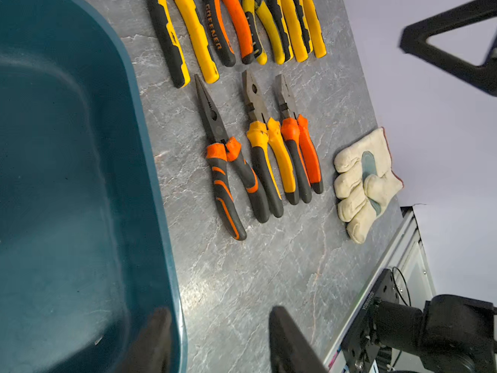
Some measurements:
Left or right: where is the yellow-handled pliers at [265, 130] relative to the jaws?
right
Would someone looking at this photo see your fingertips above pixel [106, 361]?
yes
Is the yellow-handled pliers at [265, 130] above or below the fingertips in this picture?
above
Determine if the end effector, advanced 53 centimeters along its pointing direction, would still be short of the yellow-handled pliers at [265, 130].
no
